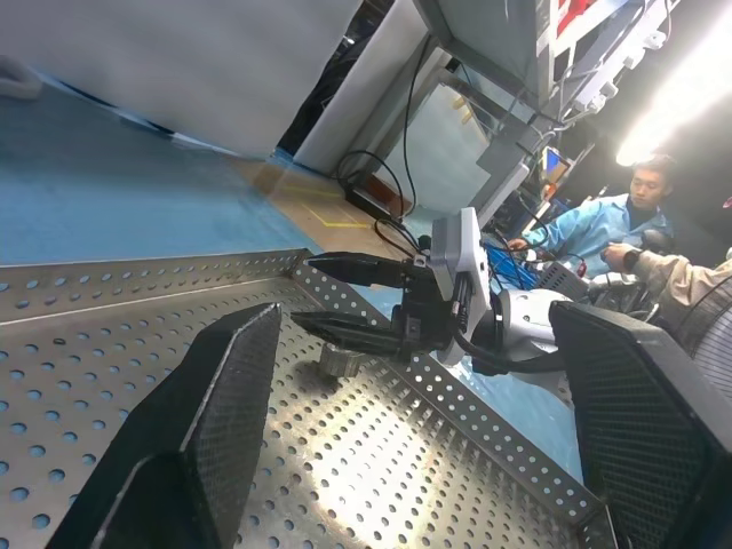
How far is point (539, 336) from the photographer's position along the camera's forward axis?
28.6 centimetres

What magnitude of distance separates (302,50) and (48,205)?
1.765 feet

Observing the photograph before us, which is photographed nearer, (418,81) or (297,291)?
(297,291)

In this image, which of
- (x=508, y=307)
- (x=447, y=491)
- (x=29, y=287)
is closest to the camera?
(x=29, y=287)

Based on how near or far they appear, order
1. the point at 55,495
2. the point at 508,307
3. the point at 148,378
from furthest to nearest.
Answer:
the point at 508,307 > the point at 148,378 > the point at 55,495

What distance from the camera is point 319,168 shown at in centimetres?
108.3

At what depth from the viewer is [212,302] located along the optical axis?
366mm

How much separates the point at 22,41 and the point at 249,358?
56.6 cm

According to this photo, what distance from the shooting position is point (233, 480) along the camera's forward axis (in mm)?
74

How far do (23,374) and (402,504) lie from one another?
23.7 centimetres

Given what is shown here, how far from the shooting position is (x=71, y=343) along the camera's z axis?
9.69 inches

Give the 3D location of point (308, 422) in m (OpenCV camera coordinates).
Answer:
(-0.038, 0.103, 0.316)

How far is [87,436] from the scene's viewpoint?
0.21 metres

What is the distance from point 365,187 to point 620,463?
1099 millimetres

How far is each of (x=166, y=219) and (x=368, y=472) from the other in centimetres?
30.4

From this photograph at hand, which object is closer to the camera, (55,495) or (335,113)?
(55,495)

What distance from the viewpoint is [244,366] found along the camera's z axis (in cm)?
8.2

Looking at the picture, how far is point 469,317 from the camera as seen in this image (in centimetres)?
27.7

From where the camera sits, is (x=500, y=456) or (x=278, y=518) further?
(x=500, y=456)

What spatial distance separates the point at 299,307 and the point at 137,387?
219mm

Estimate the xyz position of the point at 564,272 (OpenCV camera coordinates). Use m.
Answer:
(0.511, -0.009, 1.123)

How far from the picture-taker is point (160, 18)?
0.54m

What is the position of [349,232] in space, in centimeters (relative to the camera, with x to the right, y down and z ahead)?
(-2.4, -8.1, 83.0)
